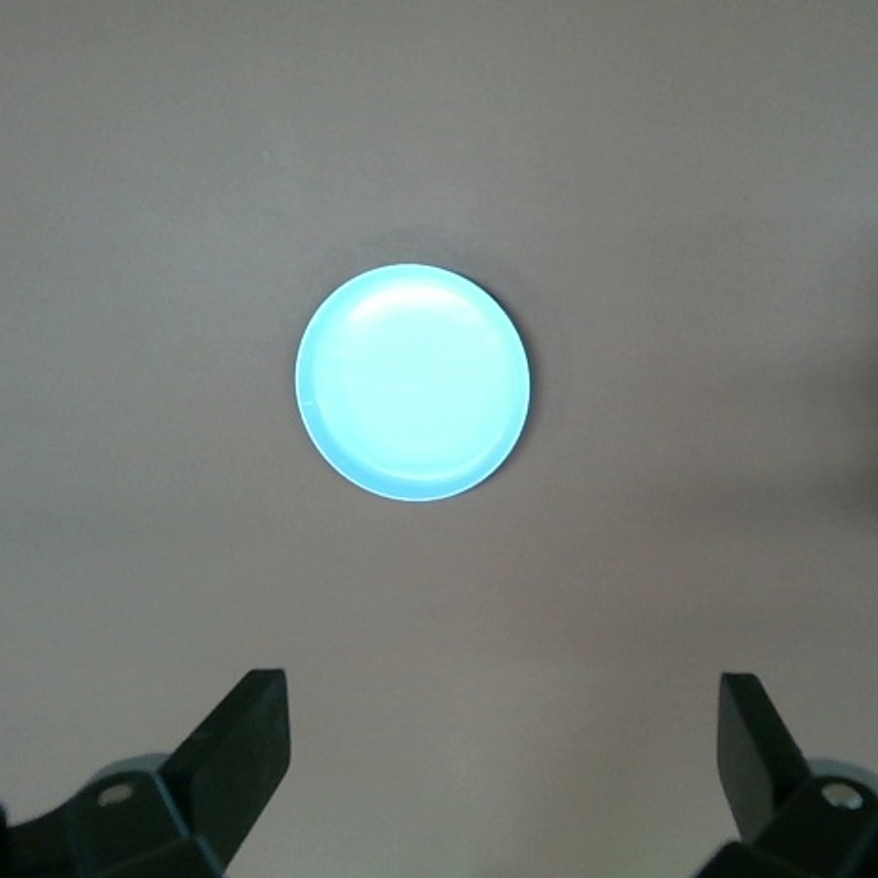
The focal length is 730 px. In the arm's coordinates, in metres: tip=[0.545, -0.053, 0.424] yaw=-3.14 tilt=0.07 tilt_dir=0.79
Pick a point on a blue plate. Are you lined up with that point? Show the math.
Blue plate: at (411, 364)
Where the gripper would land: (563, 440)
Offset right in the picture: about -0.119 m
Offset up in the picture: about 0.063 m
Picture right, in the arm's axes = (cos(yaw), sin(yaw)) = (cos(-3.14), sin(-3.14)) = (-1.000, -0.002)
Picture up, in the arm's axes = (-sin(yaw), cos(yaw)) = (0.002, -1.000)
Move = offset right * picture right + offset up * picture up = -0.119 * (-1.000, -0.002) + 0.063 * (0.002, -1.000) = (0.119, -0.063) m
Target = tip + move = (0.545, -0.053) + (0.119, -0.063) = (0.664, -0.116) m
Distance to move = sqrt(0.119^2 + (-0.063)^2) = 0.135 m
Lined up (within 0.02 m)? 0.135 >= 0.02, so no
